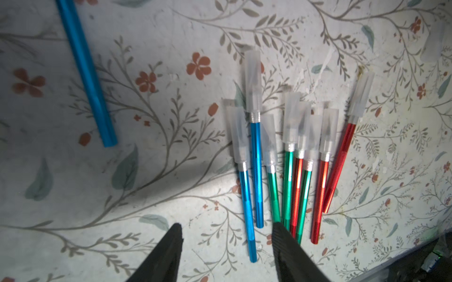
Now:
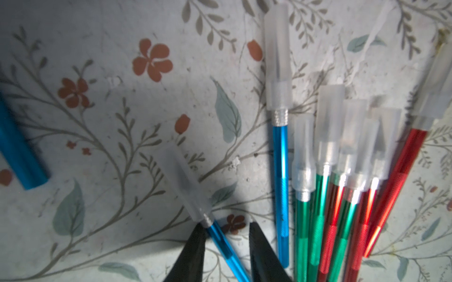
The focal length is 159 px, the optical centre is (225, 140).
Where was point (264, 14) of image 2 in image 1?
[267, 46]
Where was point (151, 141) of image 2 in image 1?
[191, 119]
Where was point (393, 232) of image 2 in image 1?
[341, 196]
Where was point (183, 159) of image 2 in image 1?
[211, 133]
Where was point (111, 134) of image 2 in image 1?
[166, 112]
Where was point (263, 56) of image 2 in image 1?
[264, 70]
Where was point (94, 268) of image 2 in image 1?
[135, 219]
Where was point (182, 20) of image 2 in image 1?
[219, 43]
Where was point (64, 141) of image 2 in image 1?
[132, 115]
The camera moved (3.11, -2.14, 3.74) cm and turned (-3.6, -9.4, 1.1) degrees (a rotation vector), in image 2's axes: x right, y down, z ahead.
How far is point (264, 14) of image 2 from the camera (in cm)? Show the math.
Match in image 1: (267, 46)
Lens distortion: small, but non-square pixels can throw off triangulation
Depth ≈ 7.3 cm
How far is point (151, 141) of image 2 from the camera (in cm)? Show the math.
Match in image 1: (191, 119)
Lens distortion: small
Corrected for the turn = (191, 119) rotated by (3.6, 9.4, -1.1) degrees = (217, 110)
Parallax in x = 217 - 151 = 66 px
Pixels from centre = 217 - 225 = -8 px
Depth = (focal length · move right - pixels from centre · move ahead) / parallax = (159 · 3.11 - (-8) · 3.74) / 66 = (494.49 - (-29.92)) / 66 = 524.41 / 66 = 7.9 cm
